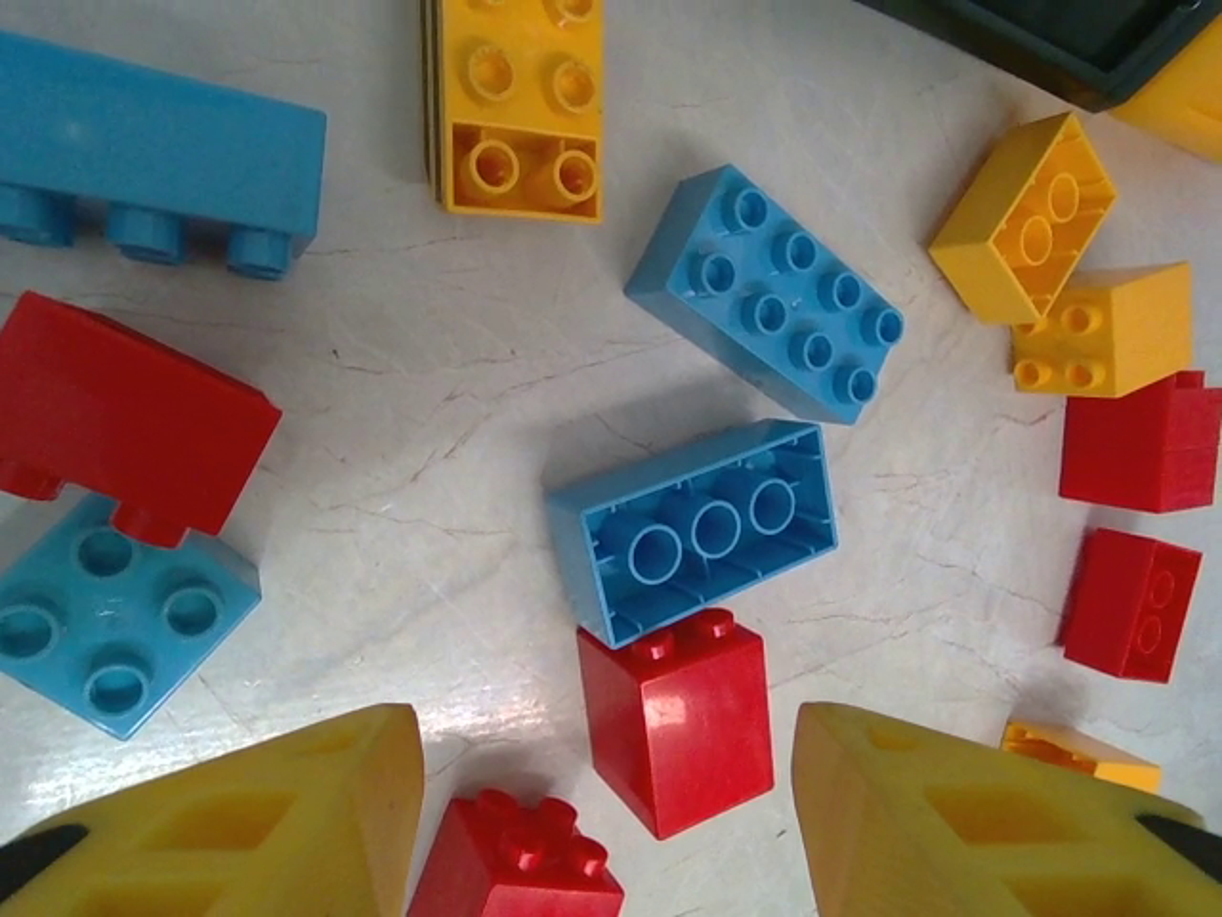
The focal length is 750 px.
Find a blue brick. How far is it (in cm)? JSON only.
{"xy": [732, 272], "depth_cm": 15.9}
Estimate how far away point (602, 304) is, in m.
0.172
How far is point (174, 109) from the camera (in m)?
0.105
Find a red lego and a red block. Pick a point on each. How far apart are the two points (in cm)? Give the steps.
Red lego: at (503, 858), depth ≈ 15.1 cm
Red block: at (107, 411), depth ≈ 9.3 cm
Offset across the image ≈ 9.6 cm
Depth offset = 15.1 - 9.3 = 5.8 cm
Total distance = √(offset across the image² + depth offset²) = √(9.6² + 5.8²) = 11.2 cm
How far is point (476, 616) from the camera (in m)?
0.168
